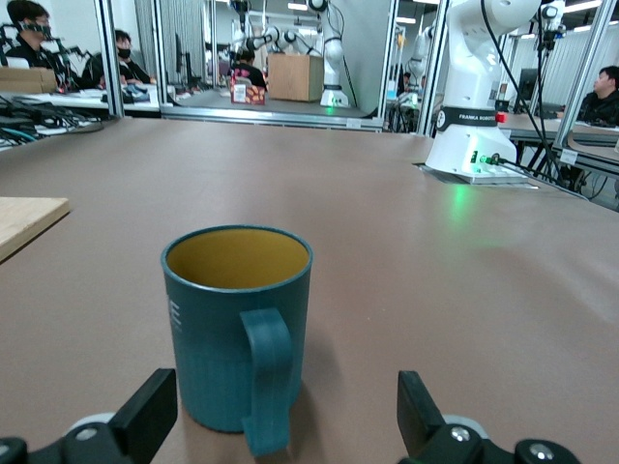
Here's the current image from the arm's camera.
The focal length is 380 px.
Distance of the cutting board seen at 24,217 from the lens (centimeters)?
Approximately 42.8cm
Distance of the cup seen at 237,279 from the lens (centimeters)?
Approximately 24.3cm
How much left-right adjustment before the fingers are lined up with the cutting board seen at 24,217 (centimeters)?
Left by 32.2cm
need to line up on the cup seen at 237,279, how much each way
I need it in centimeters.
Left by 3.8cm; up by 2.7cm
Vertical misalignment, gripper frame, to the cutting board seen at 24,217: how much and which way (centimeters)?
Up by 6.1cm
